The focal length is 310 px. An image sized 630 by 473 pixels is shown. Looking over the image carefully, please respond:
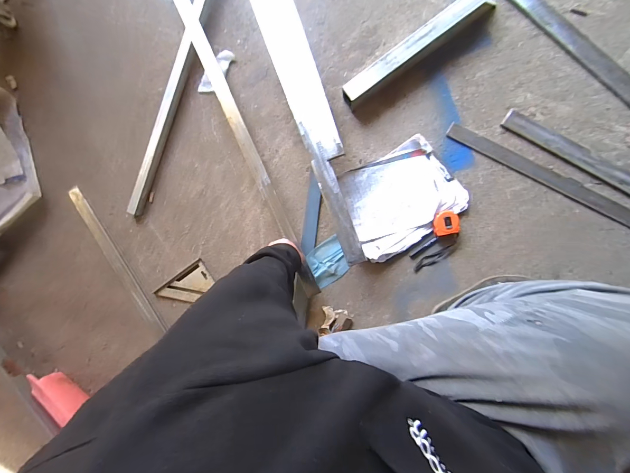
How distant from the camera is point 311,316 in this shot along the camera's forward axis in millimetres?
860

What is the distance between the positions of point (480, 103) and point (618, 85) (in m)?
0.30

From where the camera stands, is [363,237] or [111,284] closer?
[363,237]

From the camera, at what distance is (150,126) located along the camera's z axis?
2.989 ft

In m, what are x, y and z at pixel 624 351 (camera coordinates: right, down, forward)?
(0.307, 0.114, 0.321)

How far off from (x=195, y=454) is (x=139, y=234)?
92.0 centimetres

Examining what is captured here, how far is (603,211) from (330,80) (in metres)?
0.77

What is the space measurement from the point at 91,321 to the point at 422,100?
46.13 inches

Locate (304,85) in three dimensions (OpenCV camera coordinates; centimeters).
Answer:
(-2.7, -38.7, 78.4)

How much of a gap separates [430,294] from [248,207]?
555 millimetres

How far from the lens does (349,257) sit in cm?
75.6

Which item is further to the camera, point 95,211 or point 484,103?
point 95,211

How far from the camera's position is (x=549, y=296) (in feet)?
1.30

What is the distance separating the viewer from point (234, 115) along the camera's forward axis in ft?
2.71

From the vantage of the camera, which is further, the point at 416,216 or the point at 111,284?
the point at 111,284

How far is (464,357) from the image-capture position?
0.38 metres

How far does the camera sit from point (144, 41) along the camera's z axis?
922 mm

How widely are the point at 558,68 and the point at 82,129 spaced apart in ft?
4.47

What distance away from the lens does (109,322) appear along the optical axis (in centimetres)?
92.2

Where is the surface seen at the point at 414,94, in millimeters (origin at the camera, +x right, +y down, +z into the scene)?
(268, -385, 838)

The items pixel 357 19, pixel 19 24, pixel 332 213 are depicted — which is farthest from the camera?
pixel 19 24

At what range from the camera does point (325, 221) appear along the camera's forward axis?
0.86 m

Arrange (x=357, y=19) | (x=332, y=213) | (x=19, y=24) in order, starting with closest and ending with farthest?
(x=332, y=213), (x=357, y=19), (x=19, y=24)
